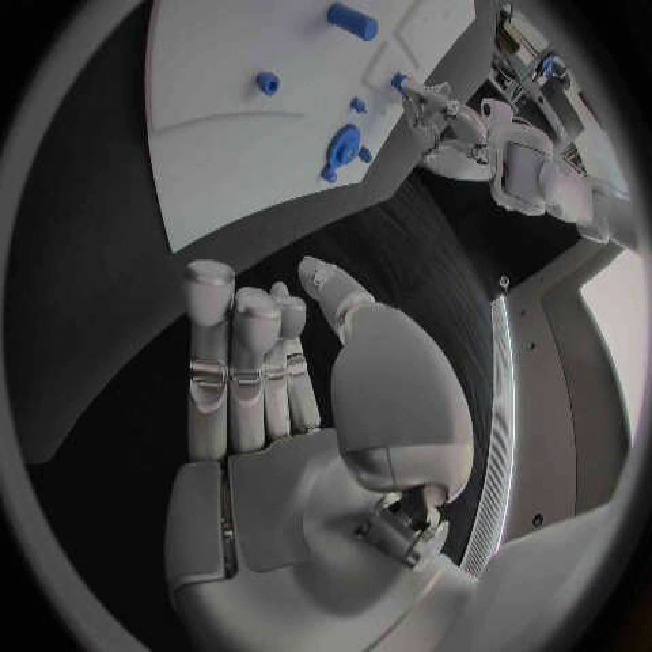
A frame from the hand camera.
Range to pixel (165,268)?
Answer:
~15.8 centimetres
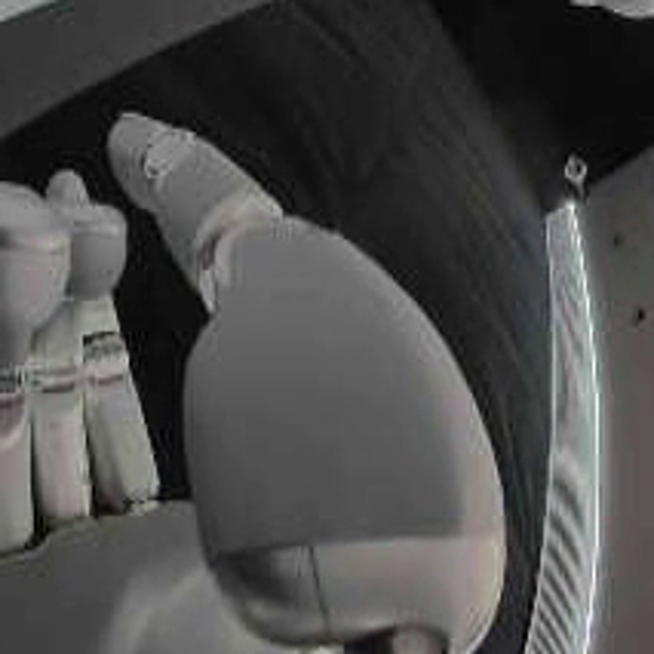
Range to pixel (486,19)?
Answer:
~243.9 centimetres
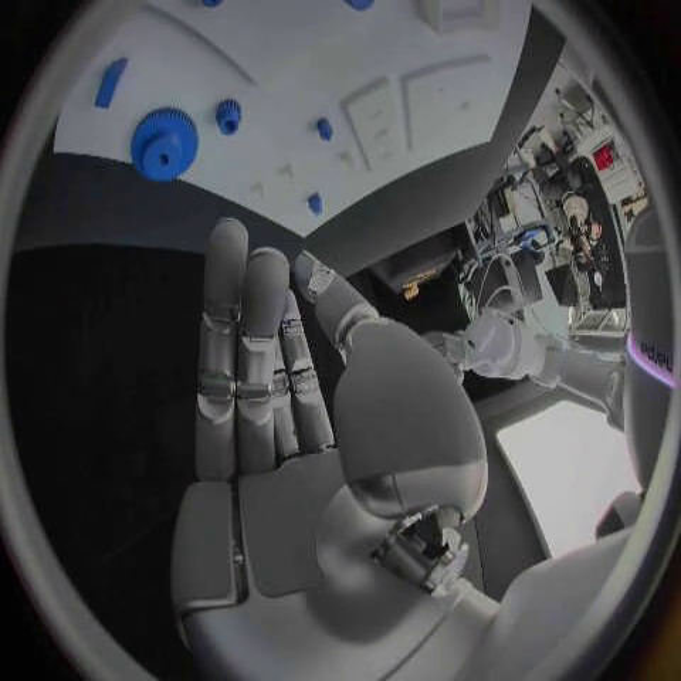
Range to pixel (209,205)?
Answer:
~18.8 centimetres
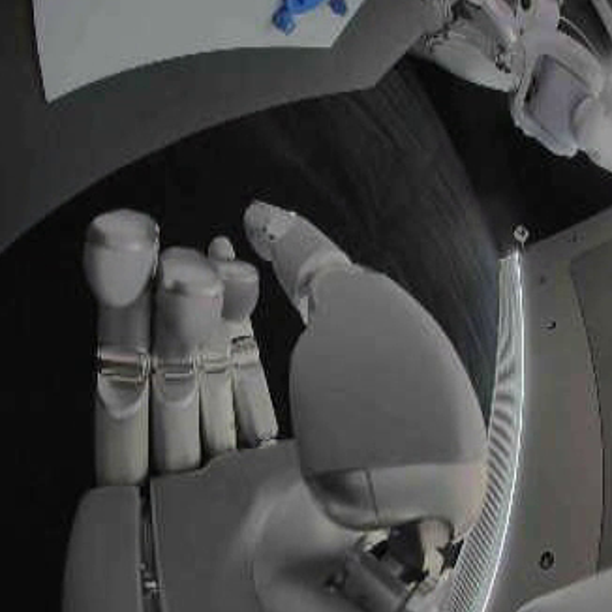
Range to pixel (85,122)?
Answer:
~13.9 centimetres
